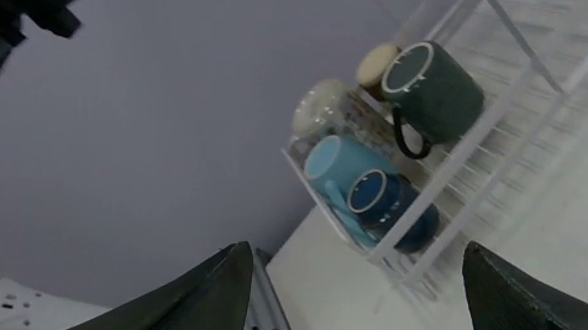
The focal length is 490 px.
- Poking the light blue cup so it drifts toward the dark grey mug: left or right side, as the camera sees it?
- Left
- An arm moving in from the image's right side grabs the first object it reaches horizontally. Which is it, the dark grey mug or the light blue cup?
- The dark grey mug
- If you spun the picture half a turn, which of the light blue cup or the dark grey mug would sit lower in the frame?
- The dark grey mug
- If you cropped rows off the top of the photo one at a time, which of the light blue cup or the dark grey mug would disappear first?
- The dark grey mug
